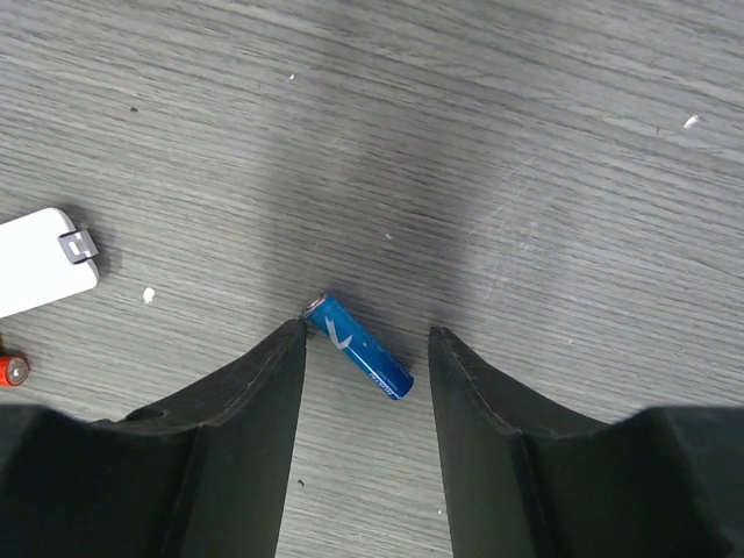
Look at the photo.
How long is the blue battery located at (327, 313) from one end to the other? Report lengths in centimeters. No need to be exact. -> 4 cm
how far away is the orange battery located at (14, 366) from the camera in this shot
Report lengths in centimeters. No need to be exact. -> 15 cm
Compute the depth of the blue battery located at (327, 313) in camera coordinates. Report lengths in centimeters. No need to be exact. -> 14 cm
